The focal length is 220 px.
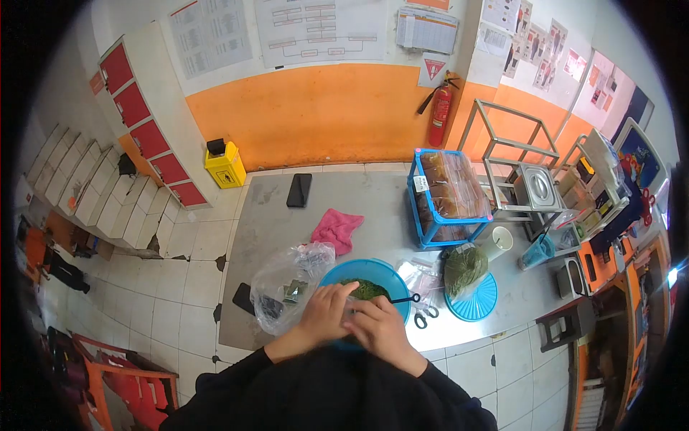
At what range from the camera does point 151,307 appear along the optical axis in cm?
120.3

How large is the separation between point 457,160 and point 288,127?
1.411 metres

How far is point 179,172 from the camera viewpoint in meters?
1.394

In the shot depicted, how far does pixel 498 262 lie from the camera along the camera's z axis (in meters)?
0.714

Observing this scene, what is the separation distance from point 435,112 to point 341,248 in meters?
1.420

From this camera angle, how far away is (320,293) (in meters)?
0.366

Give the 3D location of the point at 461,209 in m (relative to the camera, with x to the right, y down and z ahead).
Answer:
(0.322, -0.020, 0.571)

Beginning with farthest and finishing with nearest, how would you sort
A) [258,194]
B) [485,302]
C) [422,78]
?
1. [422,78]
2. [258,194]
3. [485,302]

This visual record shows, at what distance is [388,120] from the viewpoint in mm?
1659

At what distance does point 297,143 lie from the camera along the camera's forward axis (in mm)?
1805

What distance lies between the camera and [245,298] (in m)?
0.613

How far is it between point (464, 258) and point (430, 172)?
29.7 cm

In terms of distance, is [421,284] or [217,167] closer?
[421,284]

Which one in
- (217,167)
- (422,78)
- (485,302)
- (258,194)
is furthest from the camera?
(217,167)

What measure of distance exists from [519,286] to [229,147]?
2.159 metres

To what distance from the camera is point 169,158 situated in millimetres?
1247

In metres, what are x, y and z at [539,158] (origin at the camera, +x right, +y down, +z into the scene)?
(2.667, -0.819, 2.138)

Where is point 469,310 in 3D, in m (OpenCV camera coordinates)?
(0.380, 0.296, 0.572)

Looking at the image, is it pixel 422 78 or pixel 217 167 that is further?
pixel 217 167

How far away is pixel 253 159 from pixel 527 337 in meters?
2.846

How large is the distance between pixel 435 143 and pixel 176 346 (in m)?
2.733

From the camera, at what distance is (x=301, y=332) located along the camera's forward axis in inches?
13.75

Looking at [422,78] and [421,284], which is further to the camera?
[422,78]
